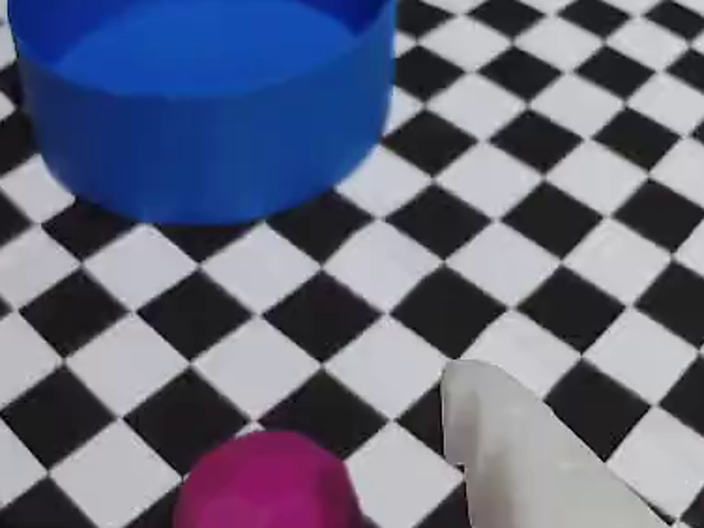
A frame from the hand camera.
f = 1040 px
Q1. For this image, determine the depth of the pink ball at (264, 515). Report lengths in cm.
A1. That's 16.2cm.

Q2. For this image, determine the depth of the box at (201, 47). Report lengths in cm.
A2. That's 29.0cm.

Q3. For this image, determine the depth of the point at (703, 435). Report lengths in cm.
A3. That's 20.5cm.

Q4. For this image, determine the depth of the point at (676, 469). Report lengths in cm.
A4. That's 20.0cm.

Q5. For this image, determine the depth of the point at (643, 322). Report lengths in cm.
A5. That's 22.6cm.

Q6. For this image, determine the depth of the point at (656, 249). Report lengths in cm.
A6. That's 24.0cm.

